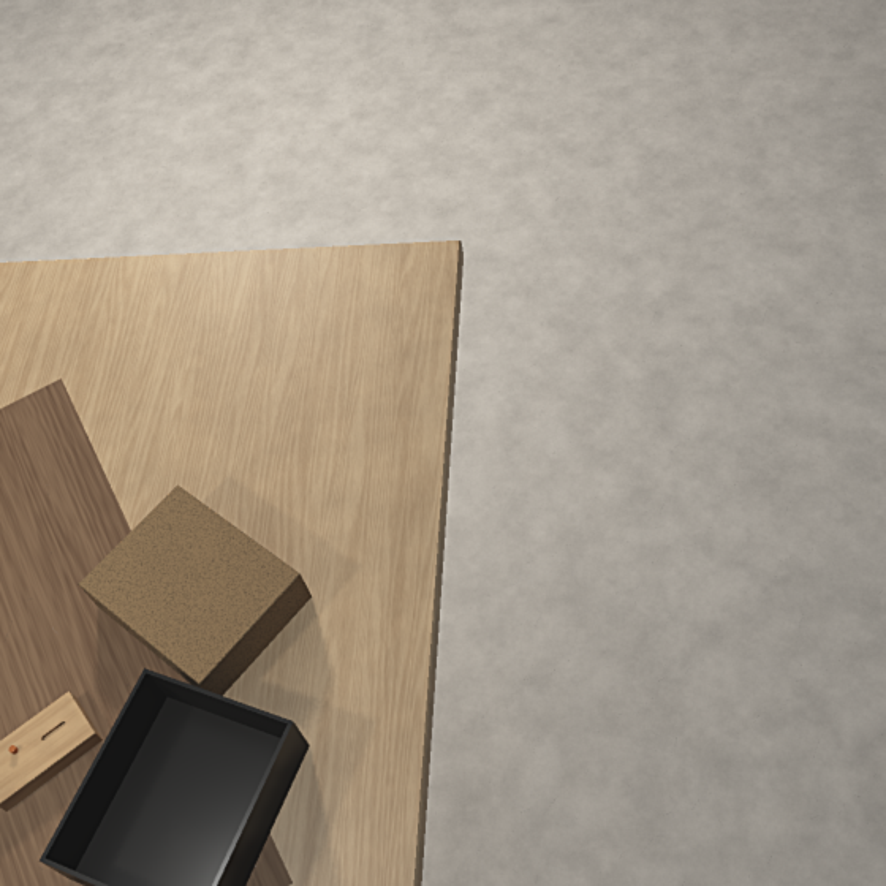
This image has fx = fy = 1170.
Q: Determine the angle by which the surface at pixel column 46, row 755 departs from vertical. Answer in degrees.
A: 89°.
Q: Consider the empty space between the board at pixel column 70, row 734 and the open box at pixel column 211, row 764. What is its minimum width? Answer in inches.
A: 1.4 inches.
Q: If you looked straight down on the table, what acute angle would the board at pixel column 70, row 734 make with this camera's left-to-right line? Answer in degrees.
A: 38°.
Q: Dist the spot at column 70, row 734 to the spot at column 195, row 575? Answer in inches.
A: 6.9 inches.
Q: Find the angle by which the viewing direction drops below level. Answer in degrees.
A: 56°.
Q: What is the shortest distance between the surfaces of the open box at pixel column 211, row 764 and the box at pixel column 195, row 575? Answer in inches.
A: 0.2 inches.
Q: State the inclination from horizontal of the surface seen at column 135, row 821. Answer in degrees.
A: 0°.
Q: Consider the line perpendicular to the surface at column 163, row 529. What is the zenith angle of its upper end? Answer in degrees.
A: 0°.
